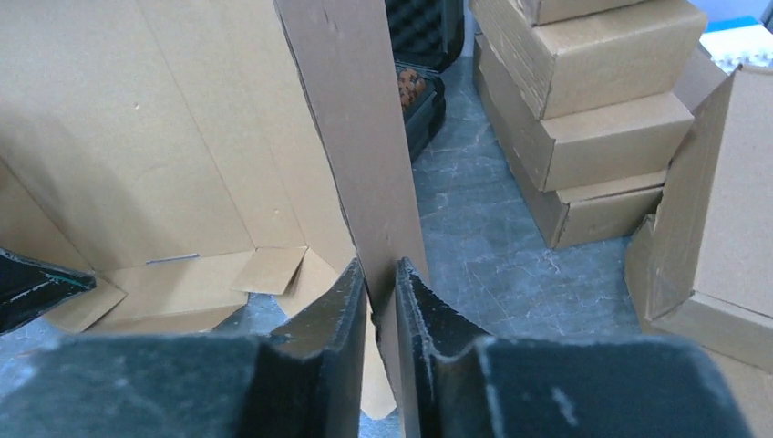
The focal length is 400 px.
How should the gripper move laterally to line up with the brown box near (589, 213): to the right or to the left?
right
Taking the brown box near (589, 213) as the fixed target, in which direction, right or left, must the paper box near (205, 171) travel within the frame?
right
Across the image, toward the cardboard near (709, 298), which way does the paper box near (205, 171) need to go? Left or right?
right
Going by the picture alone, is the cardboard near (709, 298) up or down from the brown box near (589, 213)? One word.
down
